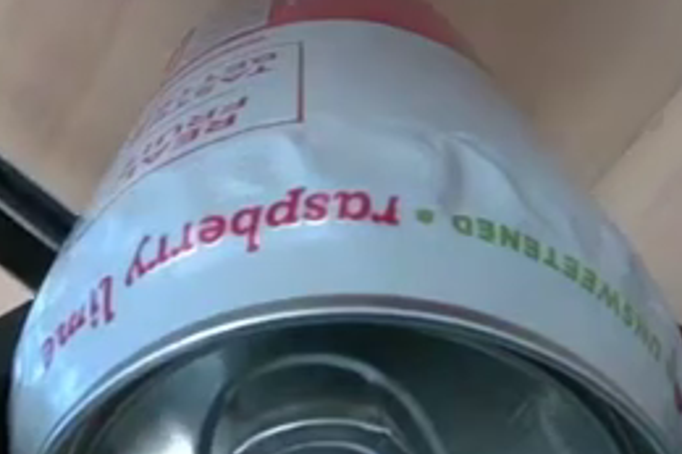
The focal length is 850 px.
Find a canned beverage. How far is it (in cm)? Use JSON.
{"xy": [358, 429], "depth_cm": 7.2}
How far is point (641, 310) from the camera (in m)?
0.076
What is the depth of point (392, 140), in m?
0.078
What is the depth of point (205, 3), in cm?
18.8
